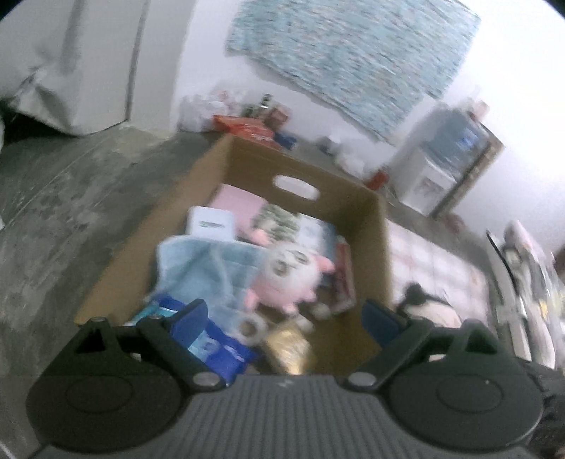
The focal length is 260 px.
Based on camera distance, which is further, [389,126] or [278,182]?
[389,126]

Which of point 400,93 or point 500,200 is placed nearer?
point 400,93

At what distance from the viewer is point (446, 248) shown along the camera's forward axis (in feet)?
4.985

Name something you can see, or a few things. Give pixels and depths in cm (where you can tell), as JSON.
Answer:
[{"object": "water dispenser", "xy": [445, 162]}, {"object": "cardboard box", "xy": [379, 254], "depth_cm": 35.0}, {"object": "handle cutout", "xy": [296, 187], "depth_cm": 45.6}, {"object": "white packet", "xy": [210, 224], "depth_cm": 33.6}, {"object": "light blue towel", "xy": [208, 268], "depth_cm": 30.3}, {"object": "blue hanging", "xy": [353, 56], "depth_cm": 125.5}]

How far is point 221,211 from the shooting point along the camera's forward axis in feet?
1.171

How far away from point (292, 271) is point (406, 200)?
1.543 m

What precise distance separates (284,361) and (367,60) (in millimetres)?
1624

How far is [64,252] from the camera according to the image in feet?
2.076

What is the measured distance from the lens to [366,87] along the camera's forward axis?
1375 millimetres

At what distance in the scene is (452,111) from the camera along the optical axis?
1.253 metres

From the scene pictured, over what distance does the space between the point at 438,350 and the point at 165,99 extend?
1.396 metres

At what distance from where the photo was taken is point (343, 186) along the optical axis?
0.436 m

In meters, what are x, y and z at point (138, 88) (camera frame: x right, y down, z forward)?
(-0.751, -0.771, 1.027)

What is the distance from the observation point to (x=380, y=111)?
1455 millimetres

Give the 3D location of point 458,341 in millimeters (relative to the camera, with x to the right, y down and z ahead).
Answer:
(59, 35, 72)

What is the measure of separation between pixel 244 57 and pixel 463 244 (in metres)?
2.005

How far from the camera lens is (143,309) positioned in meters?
0.260

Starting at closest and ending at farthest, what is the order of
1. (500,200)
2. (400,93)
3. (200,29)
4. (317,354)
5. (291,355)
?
(291,355), (317,354), (200,29), (400,93), (500,200)
